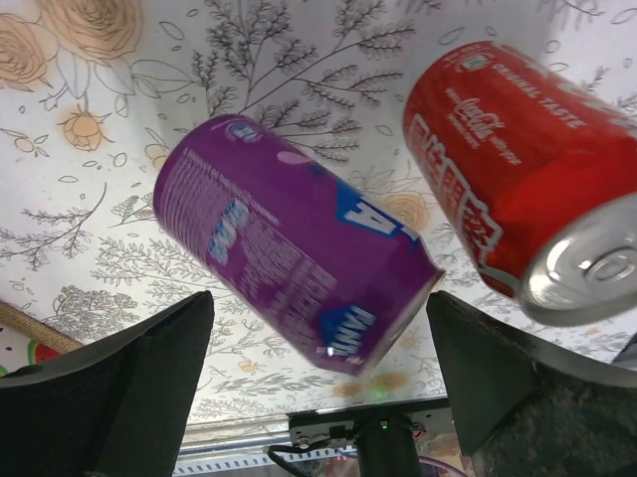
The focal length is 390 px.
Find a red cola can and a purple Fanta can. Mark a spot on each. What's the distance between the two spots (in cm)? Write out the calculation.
Red cola can: at (528, 161), depth ≈ 10.9 cm
Purple Fanta can: at (336, 275), depth ≈ 10.9 cm
Gap across the image ≈ 6.3 cm
Depth gap = 10.9 - 10.9 = 0.0 cm
Total distance = √(gap across the image² + depth gap²) = √(6.3² + 0.0²) = 6.3 cm
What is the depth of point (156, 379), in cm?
10.1
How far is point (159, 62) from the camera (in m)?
0.167
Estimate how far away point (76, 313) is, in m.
0.268
